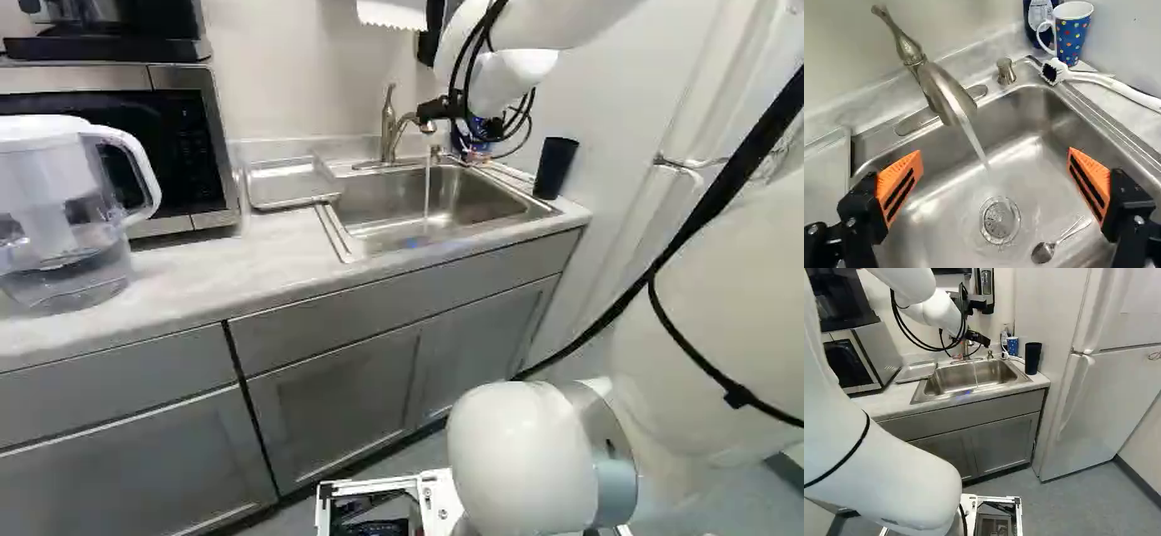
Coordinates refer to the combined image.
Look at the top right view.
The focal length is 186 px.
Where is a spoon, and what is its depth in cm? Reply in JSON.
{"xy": [1044, 252], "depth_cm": 43.6}
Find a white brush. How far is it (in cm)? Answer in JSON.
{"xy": [1117, 87], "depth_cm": 41.9}
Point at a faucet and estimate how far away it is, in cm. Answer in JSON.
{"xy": [940, 90], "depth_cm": 24.2}
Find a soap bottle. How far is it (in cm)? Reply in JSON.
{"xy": [1040, 5], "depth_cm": 46.0}
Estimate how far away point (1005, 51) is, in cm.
56.5
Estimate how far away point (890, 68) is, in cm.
47.3
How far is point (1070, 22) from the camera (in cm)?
41.0
